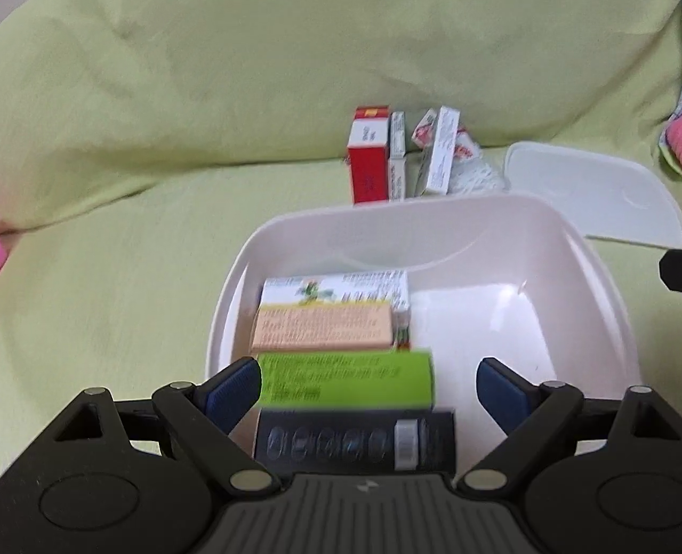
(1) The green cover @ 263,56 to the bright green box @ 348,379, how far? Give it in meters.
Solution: 0.472
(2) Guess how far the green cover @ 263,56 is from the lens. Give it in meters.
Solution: 0.506
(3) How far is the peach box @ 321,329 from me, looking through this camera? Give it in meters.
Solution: 0.291
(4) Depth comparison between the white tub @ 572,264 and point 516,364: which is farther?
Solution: point 516,364
